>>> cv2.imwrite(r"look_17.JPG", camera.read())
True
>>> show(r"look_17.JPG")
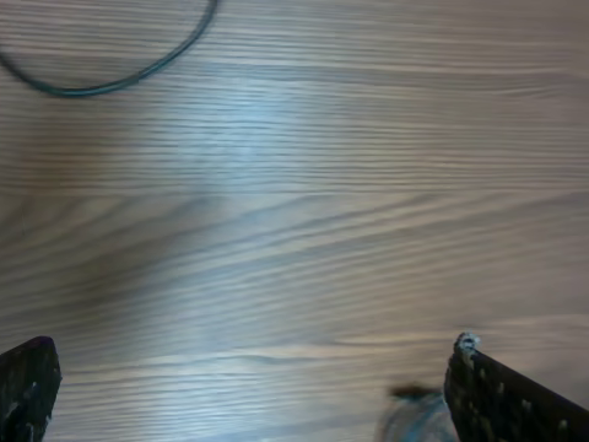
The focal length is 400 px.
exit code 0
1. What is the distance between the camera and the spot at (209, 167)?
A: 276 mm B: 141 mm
A
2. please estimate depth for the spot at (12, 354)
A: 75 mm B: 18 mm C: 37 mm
A
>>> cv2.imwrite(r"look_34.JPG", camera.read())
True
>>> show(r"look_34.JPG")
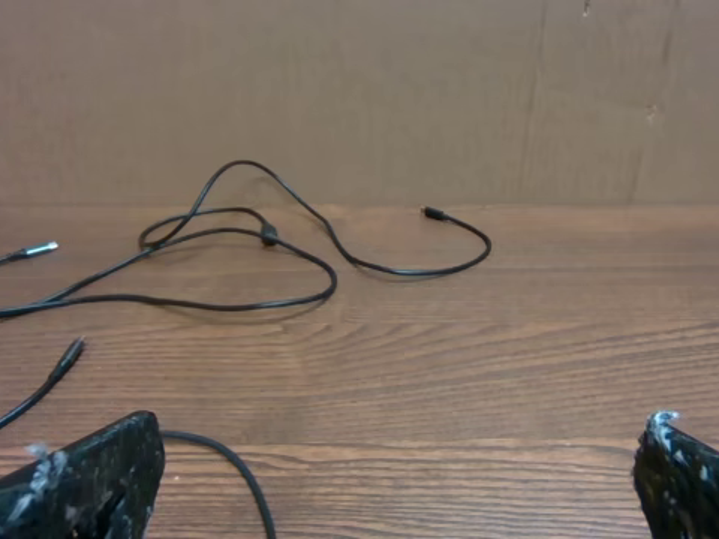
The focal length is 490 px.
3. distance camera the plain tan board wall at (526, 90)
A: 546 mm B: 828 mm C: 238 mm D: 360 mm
A
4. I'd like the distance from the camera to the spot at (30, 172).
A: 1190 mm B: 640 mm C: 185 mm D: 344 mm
B
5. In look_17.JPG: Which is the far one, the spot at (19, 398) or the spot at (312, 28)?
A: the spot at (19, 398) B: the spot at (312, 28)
B
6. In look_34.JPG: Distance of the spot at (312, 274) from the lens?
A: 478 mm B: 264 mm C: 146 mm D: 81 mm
A
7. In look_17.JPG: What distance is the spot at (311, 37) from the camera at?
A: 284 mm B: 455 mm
A
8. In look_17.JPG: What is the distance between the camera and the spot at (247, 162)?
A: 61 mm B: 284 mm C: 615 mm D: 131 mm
B
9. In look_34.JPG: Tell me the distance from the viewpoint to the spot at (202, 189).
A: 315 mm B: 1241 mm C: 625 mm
C
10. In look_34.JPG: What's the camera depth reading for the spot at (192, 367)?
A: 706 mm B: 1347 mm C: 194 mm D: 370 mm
D
